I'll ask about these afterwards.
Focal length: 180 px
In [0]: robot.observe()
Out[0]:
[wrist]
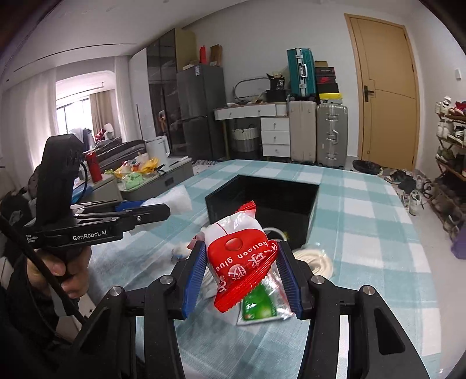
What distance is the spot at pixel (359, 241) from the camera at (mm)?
266
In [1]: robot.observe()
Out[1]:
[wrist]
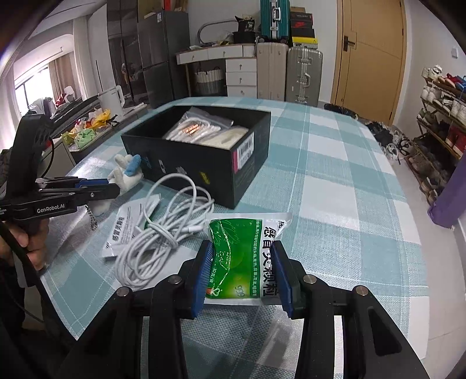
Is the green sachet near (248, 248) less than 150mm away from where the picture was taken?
Yes
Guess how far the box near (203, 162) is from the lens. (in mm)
165
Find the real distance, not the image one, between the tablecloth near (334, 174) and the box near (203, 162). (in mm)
189
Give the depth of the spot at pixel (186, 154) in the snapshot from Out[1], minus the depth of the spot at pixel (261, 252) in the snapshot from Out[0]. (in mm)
63
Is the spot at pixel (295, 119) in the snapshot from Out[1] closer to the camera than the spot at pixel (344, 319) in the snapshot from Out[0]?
No
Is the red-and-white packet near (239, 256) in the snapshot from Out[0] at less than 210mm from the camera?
Yes
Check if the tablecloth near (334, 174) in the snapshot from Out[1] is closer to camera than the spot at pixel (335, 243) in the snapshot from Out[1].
No
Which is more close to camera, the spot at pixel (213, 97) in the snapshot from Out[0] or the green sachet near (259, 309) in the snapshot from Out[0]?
green sachet near (259, 309) in the snapshot from Out[0]
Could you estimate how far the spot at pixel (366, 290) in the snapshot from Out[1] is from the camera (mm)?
62
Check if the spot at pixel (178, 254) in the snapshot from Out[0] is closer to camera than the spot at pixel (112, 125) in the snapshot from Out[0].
Yes
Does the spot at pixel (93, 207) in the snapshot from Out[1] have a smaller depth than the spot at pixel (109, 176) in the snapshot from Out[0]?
Yes
